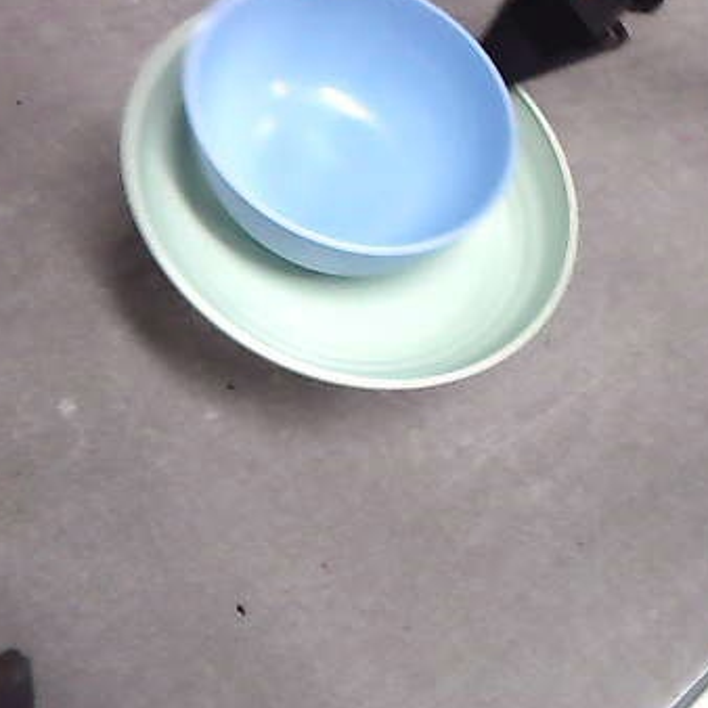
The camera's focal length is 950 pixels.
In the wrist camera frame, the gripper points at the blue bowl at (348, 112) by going up.
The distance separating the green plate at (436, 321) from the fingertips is 14.2 inches.
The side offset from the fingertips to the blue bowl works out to 0.8 inches left.
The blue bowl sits 19.0 inches from the camera.
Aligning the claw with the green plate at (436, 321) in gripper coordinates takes 1.0 inches right and 1.5 inches down.
